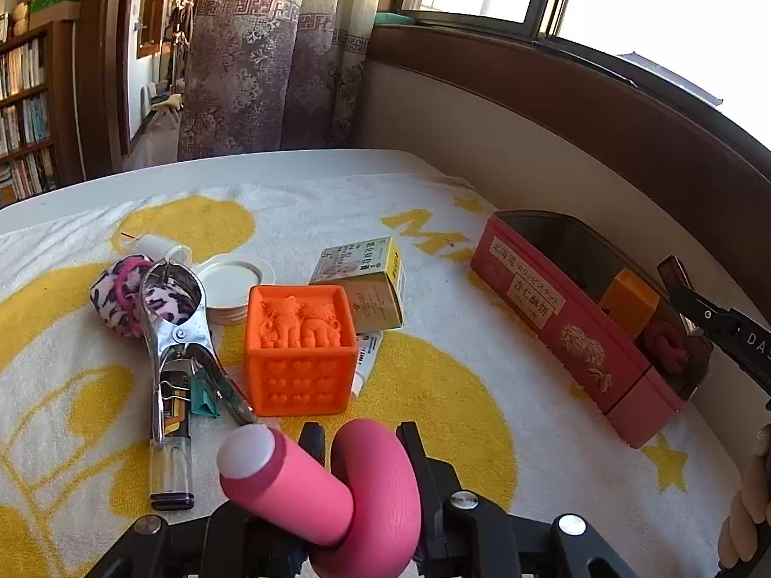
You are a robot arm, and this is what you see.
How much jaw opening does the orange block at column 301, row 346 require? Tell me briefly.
The real-world width of the orange block at column 301, row 346 is close to 5.1 centimetres.

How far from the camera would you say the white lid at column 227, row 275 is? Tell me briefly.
The white lid at column 227, row 275 is at a depth of 24.2 centimetres.

